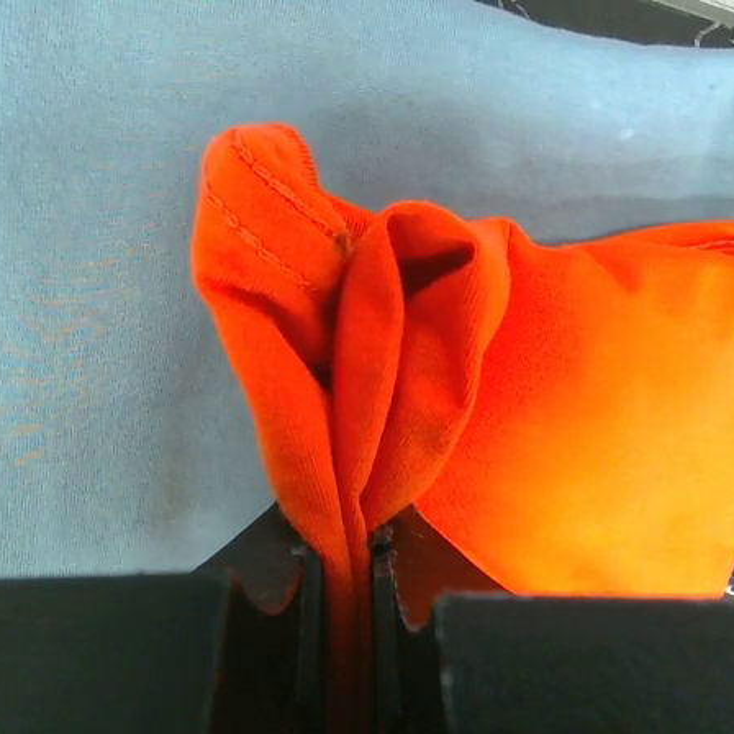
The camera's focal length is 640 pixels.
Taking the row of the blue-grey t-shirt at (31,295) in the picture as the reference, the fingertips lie below it.
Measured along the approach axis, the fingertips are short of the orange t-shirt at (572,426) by 2.5 centimetres.
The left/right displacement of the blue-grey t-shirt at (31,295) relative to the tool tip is 8.3 centimetres to the left.
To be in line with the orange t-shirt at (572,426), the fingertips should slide 5.9 centimetres to the right.
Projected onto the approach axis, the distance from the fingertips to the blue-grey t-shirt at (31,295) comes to 4.3 centimetres.
